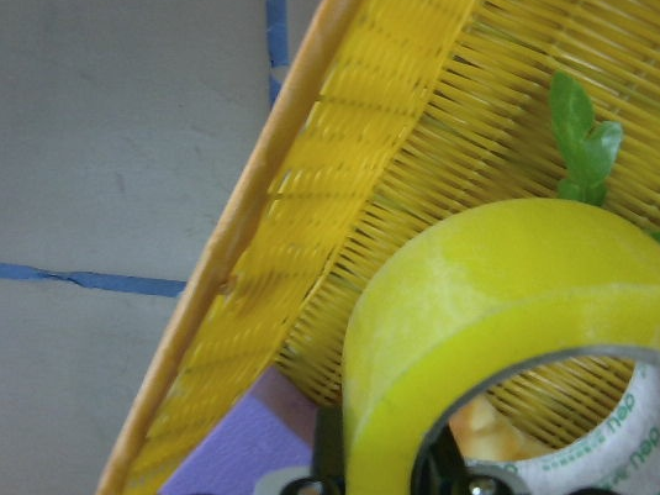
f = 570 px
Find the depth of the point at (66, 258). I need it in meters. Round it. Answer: 0.33 meters
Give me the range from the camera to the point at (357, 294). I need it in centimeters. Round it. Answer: 27 centimeters
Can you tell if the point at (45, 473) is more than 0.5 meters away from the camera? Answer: No
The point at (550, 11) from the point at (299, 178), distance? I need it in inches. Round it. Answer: 5 inches
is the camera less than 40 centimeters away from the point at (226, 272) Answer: Yes
